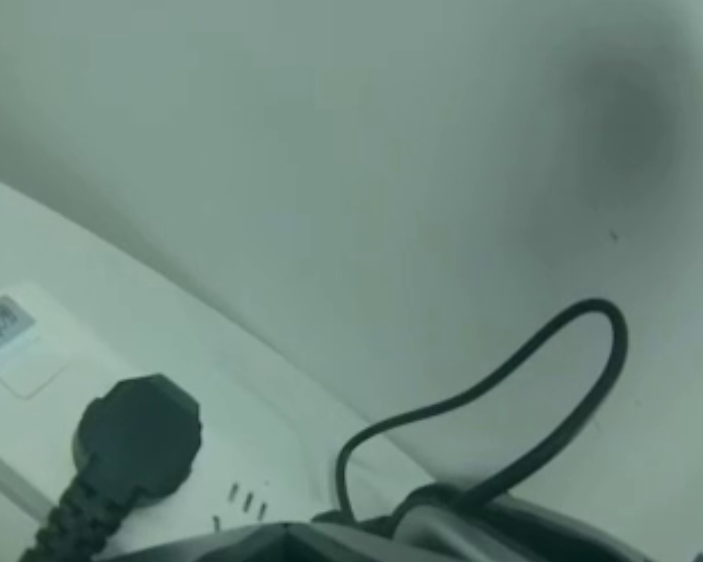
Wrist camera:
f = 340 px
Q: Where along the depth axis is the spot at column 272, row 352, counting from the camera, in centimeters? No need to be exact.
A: 25 cm
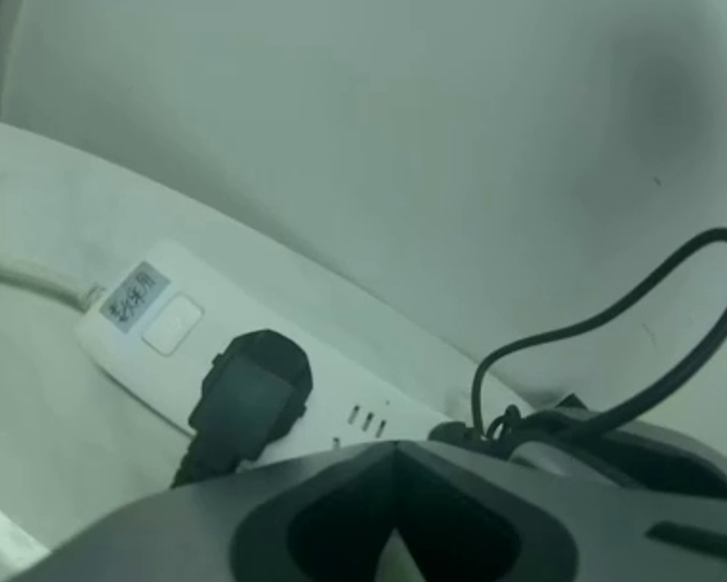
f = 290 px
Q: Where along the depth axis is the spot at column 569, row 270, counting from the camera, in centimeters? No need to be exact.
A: 21 cm
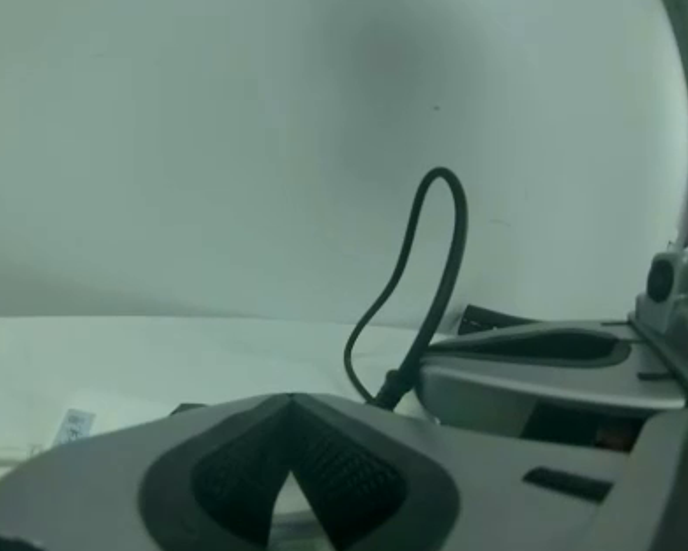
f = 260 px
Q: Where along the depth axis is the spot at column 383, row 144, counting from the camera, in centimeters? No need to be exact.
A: 22 cm
